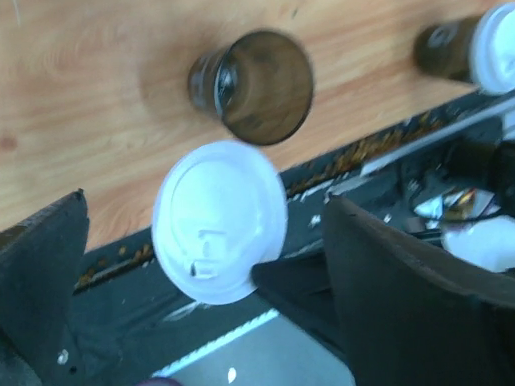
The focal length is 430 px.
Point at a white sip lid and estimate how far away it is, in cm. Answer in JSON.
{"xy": [505, 51], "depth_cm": 42.3}
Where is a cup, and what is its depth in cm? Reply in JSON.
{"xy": [249, 76], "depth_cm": 41.4}
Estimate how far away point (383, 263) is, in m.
0.097
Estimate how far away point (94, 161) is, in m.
0.378
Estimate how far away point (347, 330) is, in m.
0.121
